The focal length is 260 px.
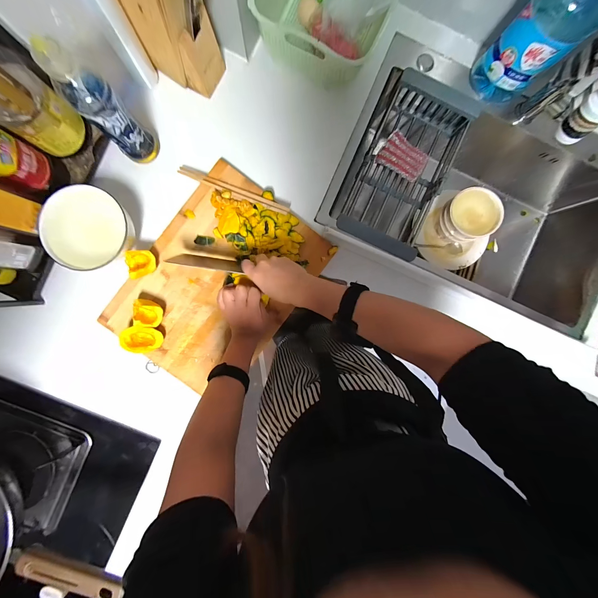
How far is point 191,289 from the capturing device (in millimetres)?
524

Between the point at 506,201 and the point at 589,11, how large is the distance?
0.45m

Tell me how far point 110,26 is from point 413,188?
648mm

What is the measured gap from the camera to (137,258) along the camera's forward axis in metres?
0.51

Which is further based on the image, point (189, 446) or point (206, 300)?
point (206, 300)

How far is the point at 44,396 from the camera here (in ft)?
1.70

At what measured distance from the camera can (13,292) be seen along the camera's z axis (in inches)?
20.79

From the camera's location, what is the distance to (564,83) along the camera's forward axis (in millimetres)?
479

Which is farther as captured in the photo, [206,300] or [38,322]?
[38,322]

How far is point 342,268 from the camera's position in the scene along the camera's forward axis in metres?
0.54

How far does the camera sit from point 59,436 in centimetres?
51.3

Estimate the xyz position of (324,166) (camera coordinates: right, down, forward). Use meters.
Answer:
(0.066, -0.348, 0.673)

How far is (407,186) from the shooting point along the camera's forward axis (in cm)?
63.8

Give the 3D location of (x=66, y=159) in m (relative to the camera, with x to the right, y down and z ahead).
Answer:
(-0.455, -0.274, 0.503)

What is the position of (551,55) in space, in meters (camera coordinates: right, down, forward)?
(0.431, -0.416, 0.438)

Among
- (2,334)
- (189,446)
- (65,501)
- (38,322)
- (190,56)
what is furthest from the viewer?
(38,322)

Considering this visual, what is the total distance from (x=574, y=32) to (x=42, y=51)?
0.78m

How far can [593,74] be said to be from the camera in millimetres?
436

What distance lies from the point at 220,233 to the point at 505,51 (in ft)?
2.07

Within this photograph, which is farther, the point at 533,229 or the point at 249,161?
the point at 533,229

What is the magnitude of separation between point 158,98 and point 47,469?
79.7cm

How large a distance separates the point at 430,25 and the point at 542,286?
32.42 inches

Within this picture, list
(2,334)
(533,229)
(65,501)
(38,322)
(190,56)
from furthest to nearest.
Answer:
1. (533,229)
2. (38,322)
3. (2,334)
4. (65,501)
5. (190,56)
